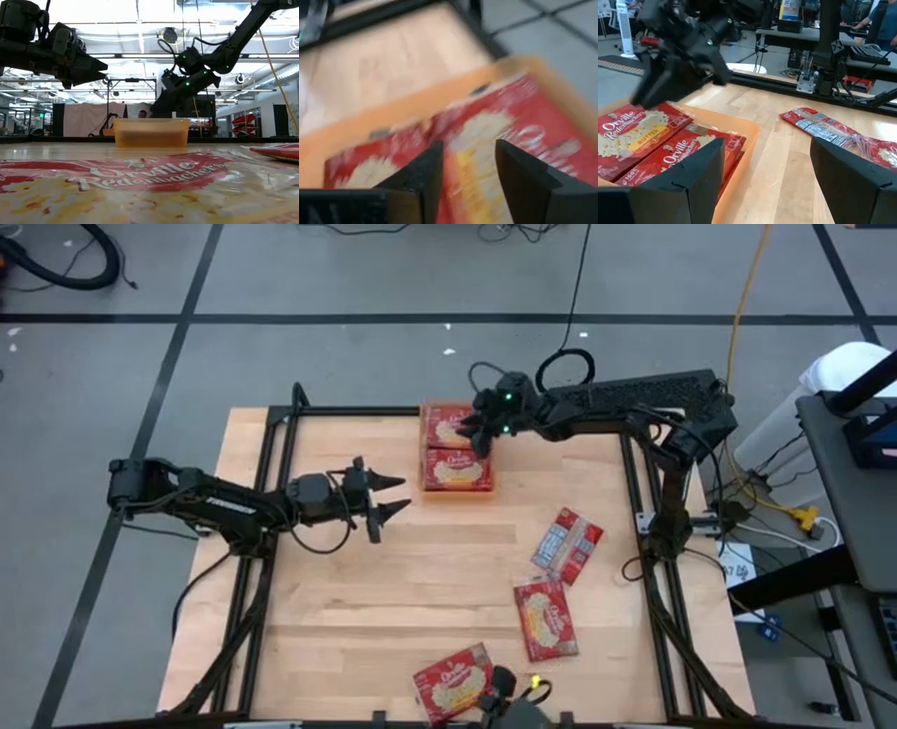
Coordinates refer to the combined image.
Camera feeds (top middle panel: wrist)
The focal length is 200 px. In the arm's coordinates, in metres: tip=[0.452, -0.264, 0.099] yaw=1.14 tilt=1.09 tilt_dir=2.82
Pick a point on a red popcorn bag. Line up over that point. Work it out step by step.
Red popcorn bag: at (483, 134)
Going straight down, the gripper lands at: (475, 174)
Gap right in the image ~ 0.008 m
Gap up in the image ~ 0.030 m
Image right, in the arm's axes = (cos(yaw), sin(yaw)) = (cos(1.14), sin(1.14)) = (0.418, 0.909)
Image up, in the arm's axes = (-sin(yaw), cos(yaw)) = (-0.909, 0.418)
Move = gap right * image right + gap up * image up = 0.008 * (0.418, 0.909) + 0.030 * (-0.909, 0.418) = (-0.024, 0.020) m
New position = tip + move = (0.452, -0.264) + (-0.024, 0.020) = (0.428, -0.244) m
Length of the move = sqrt((-0.024)**2 + 0.020**2) = 0.031 m
Lined up to begin with (within 0.02 m)? 0.031 >= 0.02, so no
